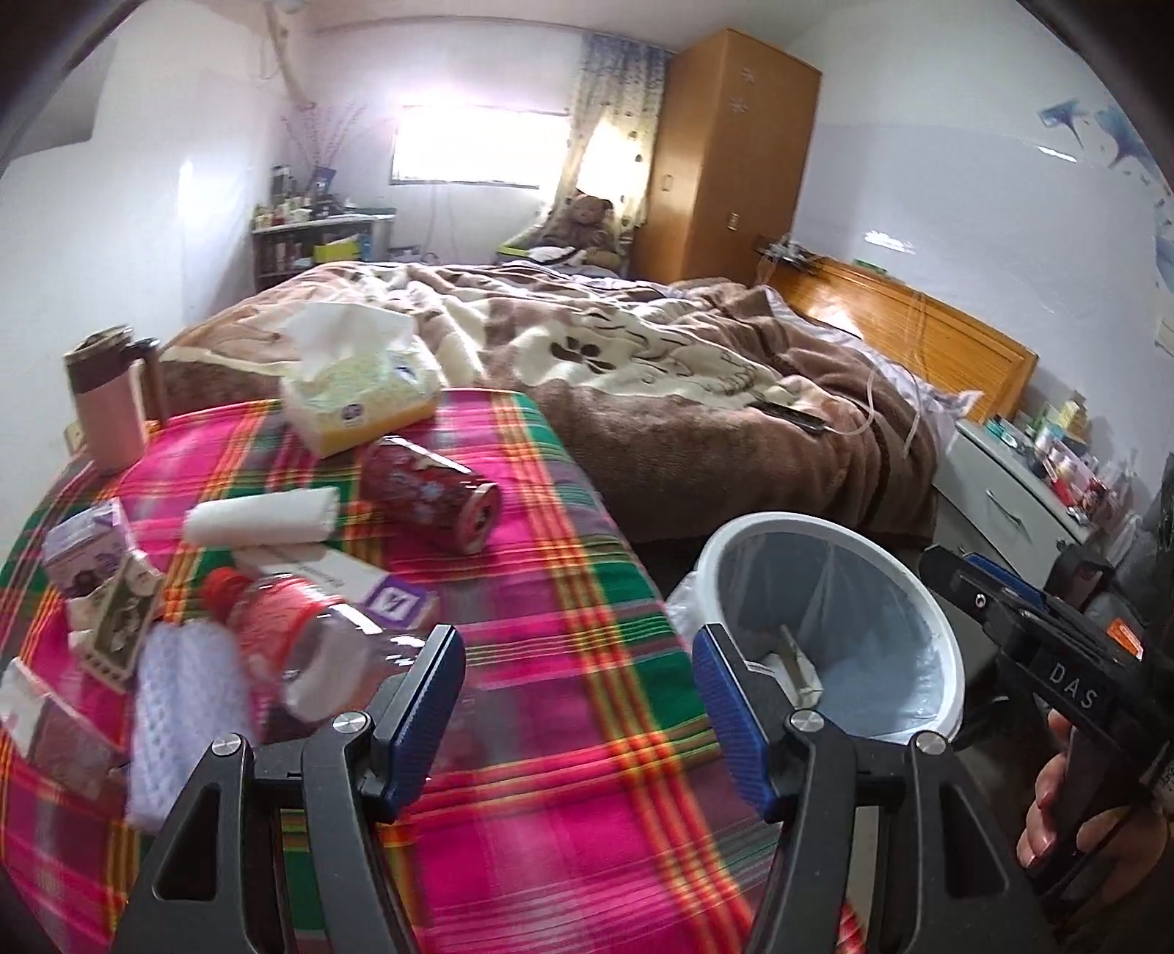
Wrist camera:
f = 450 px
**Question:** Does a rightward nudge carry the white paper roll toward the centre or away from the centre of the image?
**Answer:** toward the centre

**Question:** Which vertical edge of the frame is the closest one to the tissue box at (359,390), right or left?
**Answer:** left

